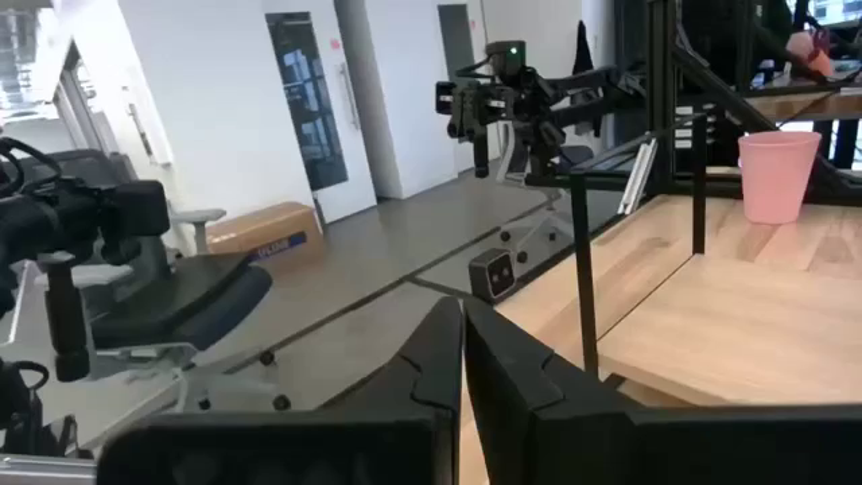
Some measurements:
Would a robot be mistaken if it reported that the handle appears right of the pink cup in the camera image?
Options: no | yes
yes
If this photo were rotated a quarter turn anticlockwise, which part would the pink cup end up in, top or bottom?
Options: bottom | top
top
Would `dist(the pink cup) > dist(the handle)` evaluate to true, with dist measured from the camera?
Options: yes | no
no
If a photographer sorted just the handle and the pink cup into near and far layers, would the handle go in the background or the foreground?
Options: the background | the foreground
the background
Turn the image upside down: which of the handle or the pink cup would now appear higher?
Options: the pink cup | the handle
the pink cup
